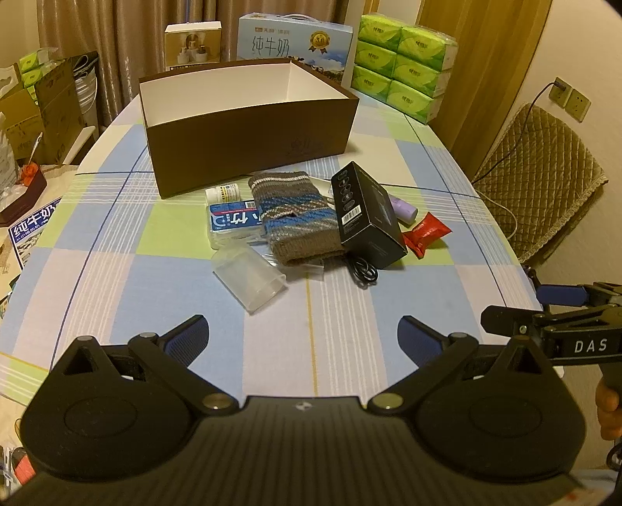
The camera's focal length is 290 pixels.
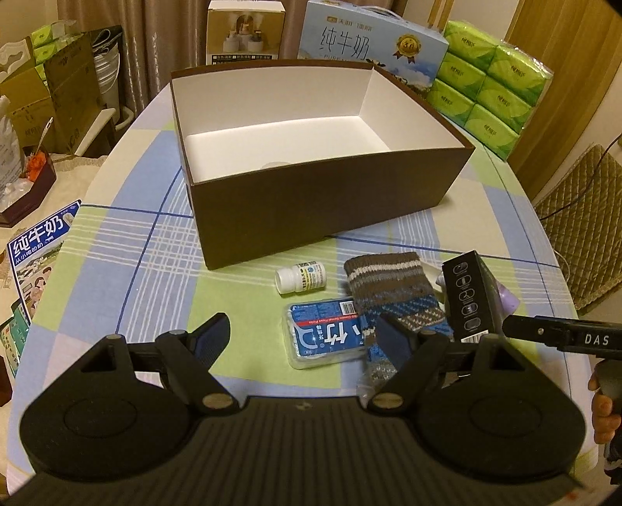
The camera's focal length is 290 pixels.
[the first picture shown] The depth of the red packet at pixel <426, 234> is 38.1 centimeters.
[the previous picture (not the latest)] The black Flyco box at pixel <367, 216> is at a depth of 30.7 centimeters.
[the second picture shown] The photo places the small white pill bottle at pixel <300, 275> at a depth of 27.6 centimeters.
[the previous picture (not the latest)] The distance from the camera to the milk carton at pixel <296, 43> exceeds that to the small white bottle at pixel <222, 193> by 17.7 centimeters.
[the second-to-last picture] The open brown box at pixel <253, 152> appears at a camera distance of 41.8 centimeters.
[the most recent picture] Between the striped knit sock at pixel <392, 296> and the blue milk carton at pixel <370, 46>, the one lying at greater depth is the blue milk carton.
